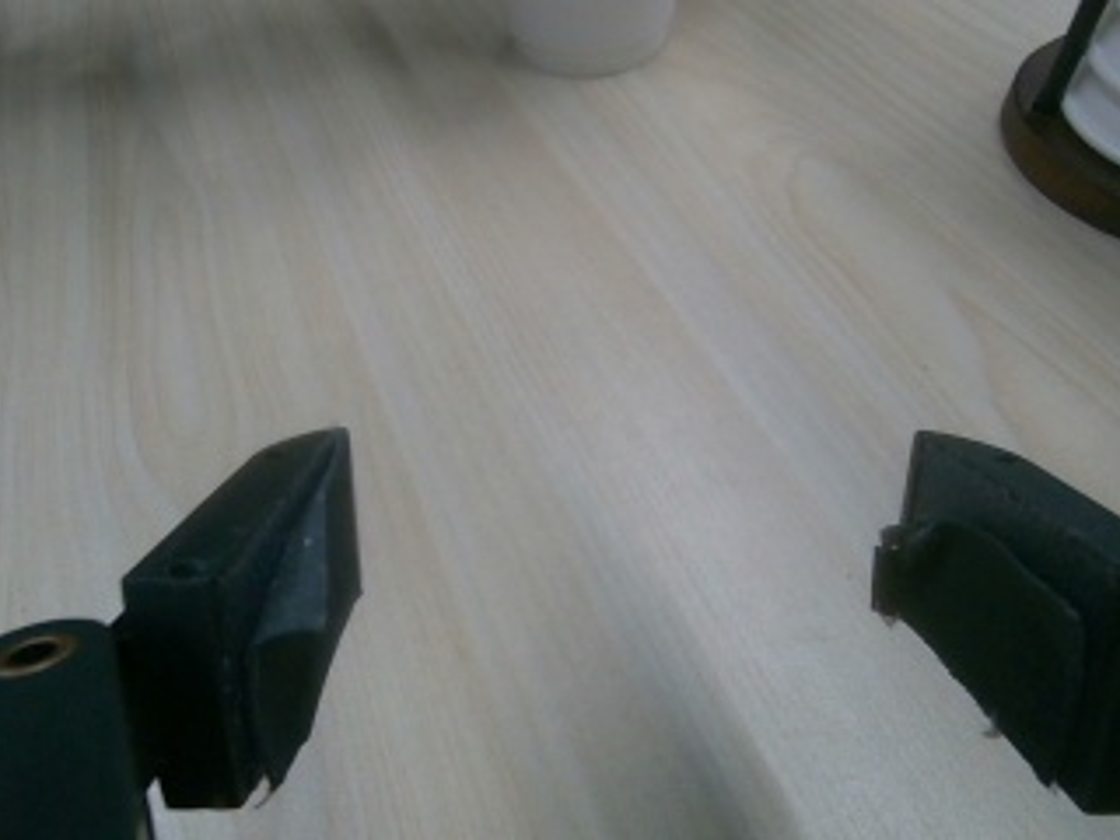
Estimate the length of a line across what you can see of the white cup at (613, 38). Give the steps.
Actual size ≈ 5.4 cm
Edge pixels: (516, 38), (666, 38)
Size in the image = 666 - 516 = 150 px
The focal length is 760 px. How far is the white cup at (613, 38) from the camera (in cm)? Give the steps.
Distance = focal length · actual size / size in the image = 760 · 5.4 / 150 = 27.4 cm
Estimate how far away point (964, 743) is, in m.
0.136
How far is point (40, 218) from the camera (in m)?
0.243
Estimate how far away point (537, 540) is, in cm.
16.5
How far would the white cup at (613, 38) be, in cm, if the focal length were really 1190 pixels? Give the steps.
Distance = focal length · actual size / size in the image = 1190 · 5.4 / 150 = 42.8 cm
